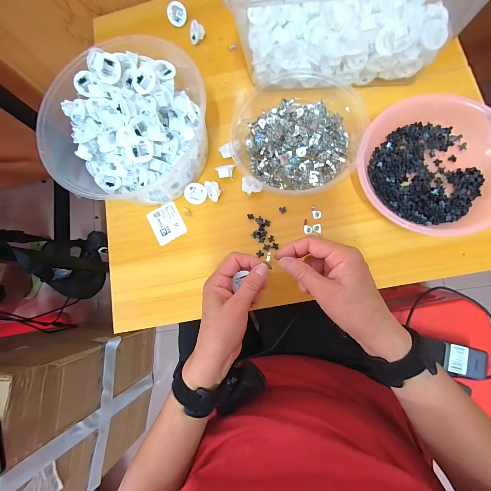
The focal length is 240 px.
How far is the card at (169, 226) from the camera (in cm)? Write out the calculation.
Edges: (158, 207), (174, 239)
True span: about 5.7 cm
Apparent span = sqrt((174 - 158)^2 + (239 - 207)^2) = 36 px
Depth = focal length * true span / apparent span = 240 * 5.7 / 36 = 38.0 cm
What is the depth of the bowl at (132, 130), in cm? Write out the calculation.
Edges: (36, 128), (206, 128)
True span: about 24.9 cm
Apparent span = 206 - 36 = 170 px
Depth = focal length * true span / apparent span = 240 * 24.9 / 170 = 35.2 cm
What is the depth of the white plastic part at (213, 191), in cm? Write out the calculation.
Edges: (208, 181), (216, 202)
True span: about 3.5 cm
Apparent span = sqrt((216 - 208)^2 + (202 - 181)^2) = 22 px
Depth = focal length * true span / apparent span = 240 * 3.5 / 22 = 38.2 cm
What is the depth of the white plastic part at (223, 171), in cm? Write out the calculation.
Edges: (215, 169), (233, 169)
True span: about 2.8 cm
Apparent span = 233 - 215 = 18 px
Depth = focal length * true span / apparent span = 240 * 2.8 / 18 = 37.3 cm
